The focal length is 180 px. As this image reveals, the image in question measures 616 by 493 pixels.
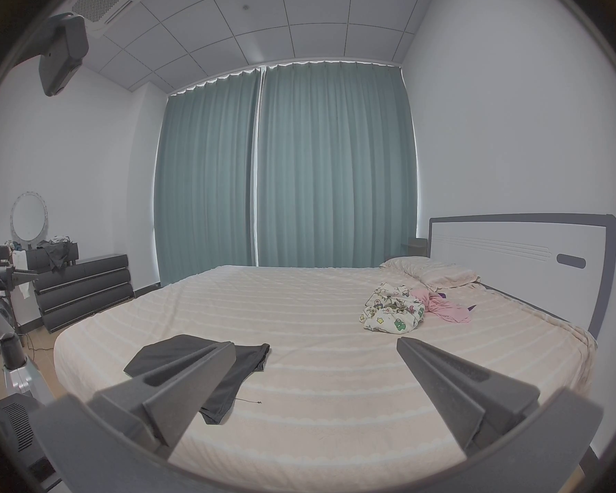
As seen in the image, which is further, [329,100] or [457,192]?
[329,100]

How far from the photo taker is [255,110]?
5.782ft

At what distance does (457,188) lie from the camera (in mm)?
1086

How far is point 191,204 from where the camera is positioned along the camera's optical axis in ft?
6.463

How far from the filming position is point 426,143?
1442 mm

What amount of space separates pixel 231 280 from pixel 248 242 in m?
0.842

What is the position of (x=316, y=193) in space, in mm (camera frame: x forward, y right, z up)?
(1846, 87, 556)

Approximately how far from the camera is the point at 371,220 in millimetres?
1837

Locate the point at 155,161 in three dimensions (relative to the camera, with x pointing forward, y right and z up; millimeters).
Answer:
(1946, -2181, 1242)

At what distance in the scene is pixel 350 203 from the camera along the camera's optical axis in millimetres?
1830

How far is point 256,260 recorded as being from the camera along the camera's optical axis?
6.470 ft

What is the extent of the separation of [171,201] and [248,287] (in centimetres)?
193.2

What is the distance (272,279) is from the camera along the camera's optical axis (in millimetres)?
1227

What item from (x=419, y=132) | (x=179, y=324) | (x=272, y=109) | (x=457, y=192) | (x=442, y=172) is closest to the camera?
(x=179, y=324)

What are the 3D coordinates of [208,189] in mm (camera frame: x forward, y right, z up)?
(1935, -1187, 689)

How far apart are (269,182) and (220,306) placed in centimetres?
147.5

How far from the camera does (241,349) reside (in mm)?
434

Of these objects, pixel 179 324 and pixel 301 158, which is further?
pixel 301 158

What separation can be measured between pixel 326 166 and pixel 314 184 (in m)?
0.230

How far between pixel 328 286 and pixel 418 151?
1.777 metres

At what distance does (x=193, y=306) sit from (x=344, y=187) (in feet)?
5.550

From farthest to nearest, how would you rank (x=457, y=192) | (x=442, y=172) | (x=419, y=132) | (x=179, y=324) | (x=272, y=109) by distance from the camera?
(x=272, y=109)
(x=419, y=132)
(x=442, y=172)
(x=457, y=192)
(x=179, y=324)

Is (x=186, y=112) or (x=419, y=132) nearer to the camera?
(x=419, y=132)
